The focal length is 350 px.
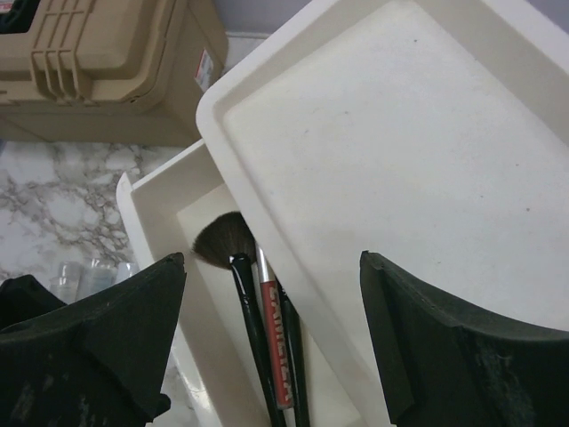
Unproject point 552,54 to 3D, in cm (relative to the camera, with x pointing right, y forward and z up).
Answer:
(14.0, 18.2, 8.5)

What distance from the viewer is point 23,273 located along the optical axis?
56.0 centimetres

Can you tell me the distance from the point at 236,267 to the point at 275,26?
435 millimetres

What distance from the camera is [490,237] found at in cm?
19.4

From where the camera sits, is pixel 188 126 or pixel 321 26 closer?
pixel 321 26

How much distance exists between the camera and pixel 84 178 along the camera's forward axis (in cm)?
58.2

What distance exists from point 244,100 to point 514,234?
0.196 metres

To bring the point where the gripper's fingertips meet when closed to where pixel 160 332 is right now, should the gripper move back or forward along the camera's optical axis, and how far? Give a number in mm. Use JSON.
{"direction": "back", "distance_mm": 29}

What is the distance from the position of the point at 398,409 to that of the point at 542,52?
197 mm

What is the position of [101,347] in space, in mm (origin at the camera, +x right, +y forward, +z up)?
(-44, 83, -31)

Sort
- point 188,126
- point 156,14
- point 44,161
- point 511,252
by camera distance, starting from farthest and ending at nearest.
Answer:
point 44,161, point 188,126, point 156,14, point 511,252

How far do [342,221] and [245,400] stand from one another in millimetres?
157

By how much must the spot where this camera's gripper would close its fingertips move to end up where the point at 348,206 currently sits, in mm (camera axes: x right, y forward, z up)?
(44, 69, 25)

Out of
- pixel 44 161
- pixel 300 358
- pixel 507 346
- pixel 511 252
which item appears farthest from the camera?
pixel 44 161

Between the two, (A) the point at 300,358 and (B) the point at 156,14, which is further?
(B) the point at 156,14

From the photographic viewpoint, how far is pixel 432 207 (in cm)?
20.6

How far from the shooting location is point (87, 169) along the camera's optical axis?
23.08 inches

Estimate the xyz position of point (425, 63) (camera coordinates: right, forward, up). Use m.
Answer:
(0.092, 0.230, 0.102)

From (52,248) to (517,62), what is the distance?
2.119 ft

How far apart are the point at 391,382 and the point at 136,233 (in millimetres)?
220

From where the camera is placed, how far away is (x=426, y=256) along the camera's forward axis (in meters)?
0.200

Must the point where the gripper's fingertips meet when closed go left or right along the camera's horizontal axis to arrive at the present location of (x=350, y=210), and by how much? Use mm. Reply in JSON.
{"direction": "right", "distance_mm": 45}

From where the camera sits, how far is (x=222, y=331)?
0.966ft

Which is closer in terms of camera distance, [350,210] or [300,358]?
[350,210]

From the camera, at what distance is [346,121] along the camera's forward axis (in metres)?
0.233

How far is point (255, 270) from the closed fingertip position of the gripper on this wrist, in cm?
15.7

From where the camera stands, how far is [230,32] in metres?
0.574
